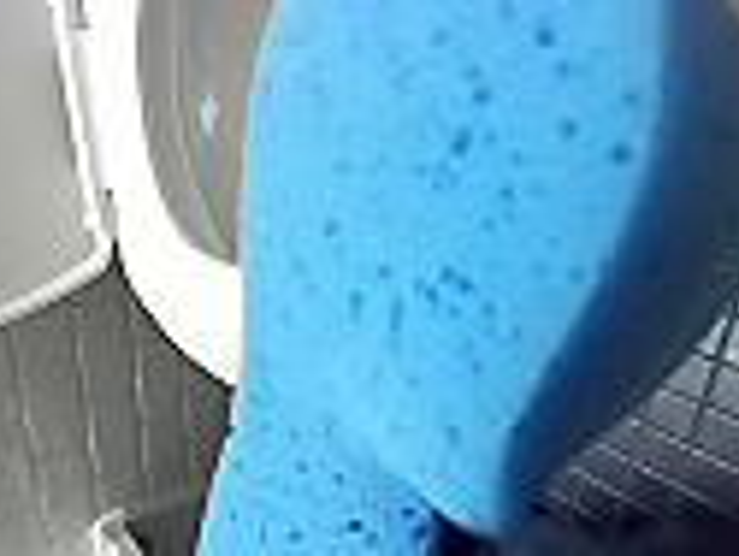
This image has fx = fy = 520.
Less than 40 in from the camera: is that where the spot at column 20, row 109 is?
yes
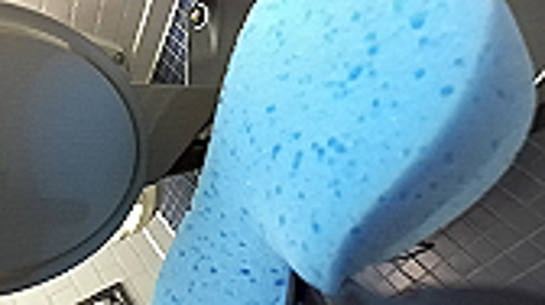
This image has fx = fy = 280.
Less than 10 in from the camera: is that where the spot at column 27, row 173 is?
yes
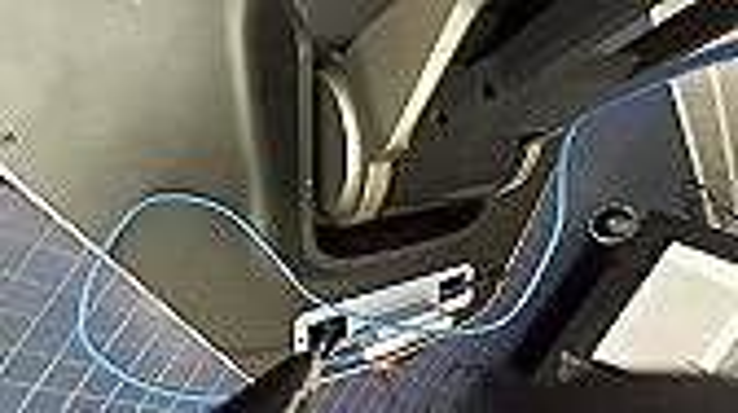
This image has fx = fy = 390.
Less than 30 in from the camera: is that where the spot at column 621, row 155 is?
no
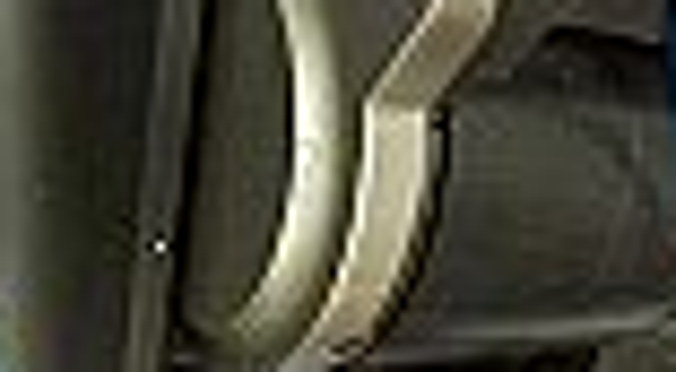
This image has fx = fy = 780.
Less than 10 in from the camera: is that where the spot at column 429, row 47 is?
yes
